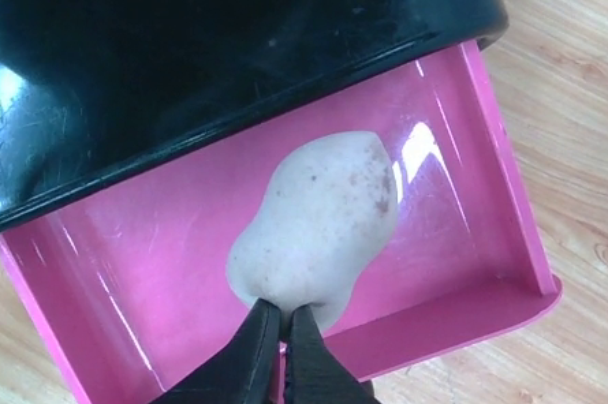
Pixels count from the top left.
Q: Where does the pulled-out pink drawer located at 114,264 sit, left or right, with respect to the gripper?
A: left
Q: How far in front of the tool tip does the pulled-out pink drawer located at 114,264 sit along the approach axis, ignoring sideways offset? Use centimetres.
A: about 5.9 centimetres
